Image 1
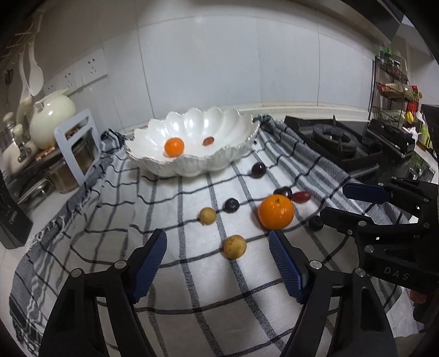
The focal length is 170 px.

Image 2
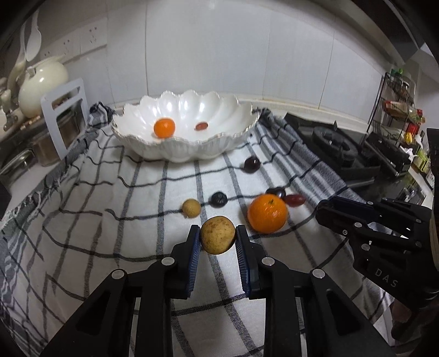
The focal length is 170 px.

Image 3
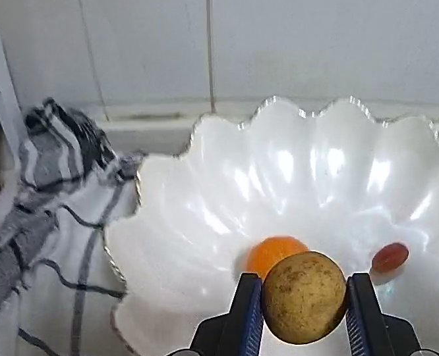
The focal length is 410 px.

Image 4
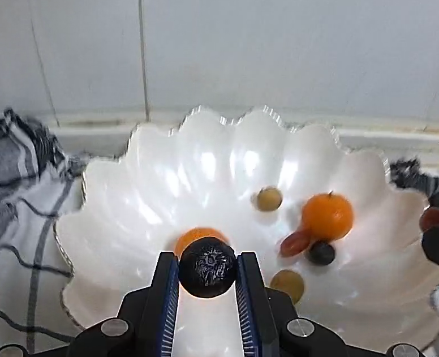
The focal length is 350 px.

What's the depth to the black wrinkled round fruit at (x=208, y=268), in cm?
11.6

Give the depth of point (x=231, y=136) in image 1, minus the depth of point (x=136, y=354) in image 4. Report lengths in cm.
32.1

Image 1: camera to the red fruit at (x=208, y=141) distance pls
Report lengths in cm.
37.8

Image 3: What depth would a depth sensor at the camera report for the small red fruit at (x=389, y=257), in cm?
25.6

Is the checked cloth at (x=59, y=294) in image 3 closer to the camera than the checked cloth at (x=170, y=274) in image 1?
no

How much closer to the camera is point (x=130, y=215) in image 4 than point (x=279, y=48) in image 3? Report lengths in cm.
4.4

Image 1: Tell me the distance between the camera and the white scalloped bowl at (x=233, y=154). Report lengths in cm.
26.2

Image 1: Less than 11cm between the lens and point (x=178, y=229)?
no

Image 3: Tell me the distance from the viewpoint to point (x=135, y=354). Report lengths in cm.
16.9

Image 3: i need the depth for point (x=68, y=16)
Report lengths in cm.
31.3

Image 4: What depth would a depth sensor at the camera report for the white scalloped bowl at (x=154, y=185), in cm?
30.0

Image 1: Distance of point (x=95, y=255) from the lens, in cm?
18.8

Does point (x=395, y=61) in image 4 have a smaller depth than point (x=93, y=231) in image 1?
no

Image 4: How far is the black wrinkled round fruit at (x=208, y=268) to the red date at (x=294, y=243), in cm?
17.8

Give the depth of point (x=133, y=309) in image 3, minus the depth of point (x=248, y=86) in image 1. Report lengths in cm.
-24.5

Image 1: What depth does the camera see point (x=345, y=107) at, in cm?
53.4

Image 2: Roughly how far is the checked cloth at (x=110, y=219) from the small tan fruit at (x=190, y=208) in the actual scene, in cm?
10.4

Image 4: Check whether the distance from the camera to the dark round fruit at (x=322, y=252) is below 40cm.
yes

